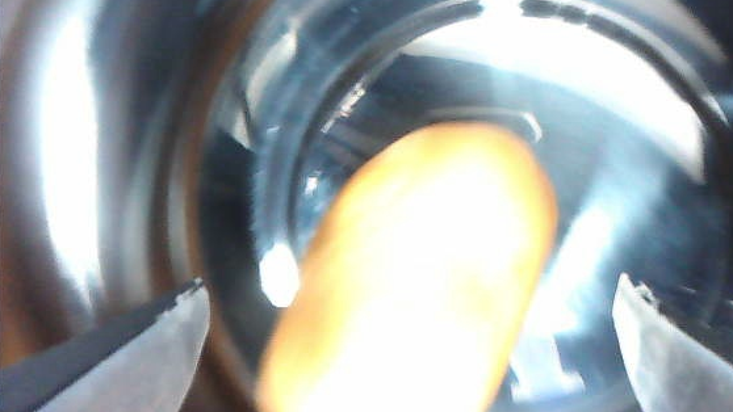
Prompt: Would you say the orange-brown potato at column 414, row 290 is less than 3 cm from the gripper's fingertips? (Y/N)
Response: Y

